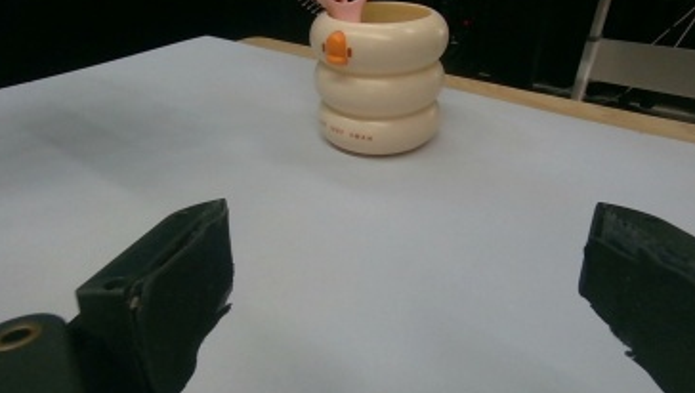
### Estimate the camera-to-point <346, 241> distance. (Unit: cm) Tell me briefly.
Measured from the camera, point <346, 241> is 24.8 centimetres away.

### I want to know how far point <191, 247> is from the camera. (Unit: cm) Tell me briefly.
Looking through the camera, point <191, 247> is about 7.4 centimetres away.

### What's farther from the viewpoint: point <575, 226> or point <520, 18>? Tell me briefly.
Between point <575, 226> and point <520, 18>, the more distant from the lens is point <520, 18>.

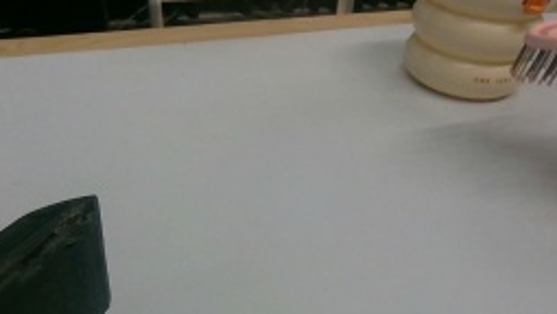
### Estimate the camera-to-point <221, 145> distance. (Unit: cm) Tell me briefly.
Measured from the camera, point <221, 145> is 31.1 centimetres away.

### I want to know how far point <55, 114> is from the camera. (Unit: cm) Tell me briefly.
Looking through the camera, point <55, 114> is about 33.1 centimetres away.

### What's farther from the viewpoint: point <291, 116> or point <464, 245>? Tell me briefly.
Between point <291, 116> and point <464, 245>, the more distant from the lens is point <291, 116>.

